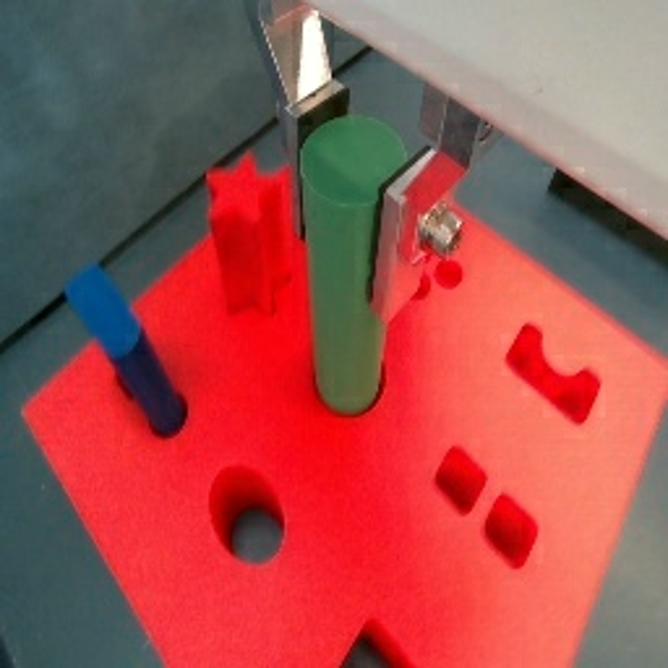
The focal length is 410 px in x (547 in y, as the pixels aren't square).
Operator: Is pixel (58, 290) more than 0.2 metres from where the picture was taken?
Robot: Yes
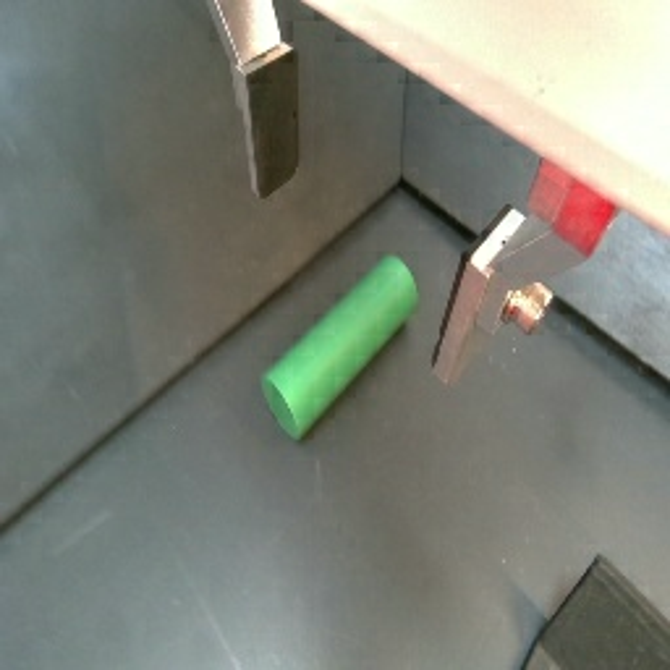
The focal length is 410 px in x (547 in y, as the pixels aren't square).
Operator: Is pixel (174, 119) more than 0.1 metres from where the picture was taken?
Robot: Yes
